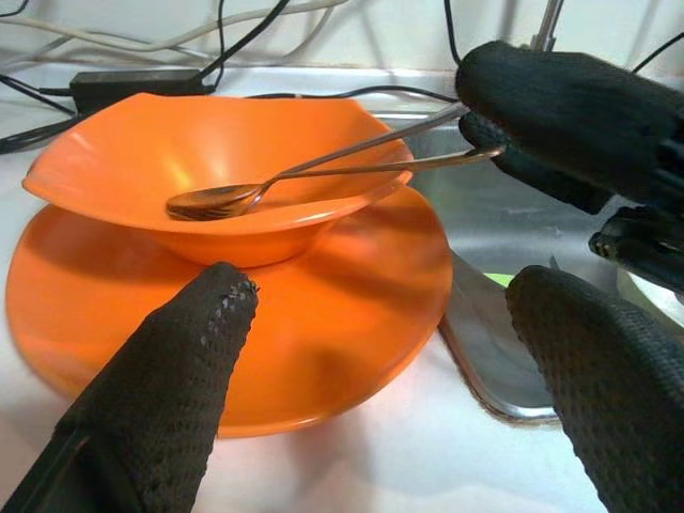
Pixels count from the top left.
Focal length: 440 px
nearer the camera? pixel (10, 59) or the metal spoon at (213, 200) metal spoon at (213, 200)
Is the separation between pixel (292, 391) and the camera under 3 inches? Answer yes or no. No
What's the z-distance of pixel (229, 350) from the camera? Answer in inches. Round it. Leave out the unit. 3
Depth of pixel (91, 274) from the viewer? Answer in inches. Round it. Leave out the unit. 8
How far back is pixel (211, 92) relative to pixel (448, 350), as seen by the camera? Answer in inches. Round it. Leave out the unit. 12
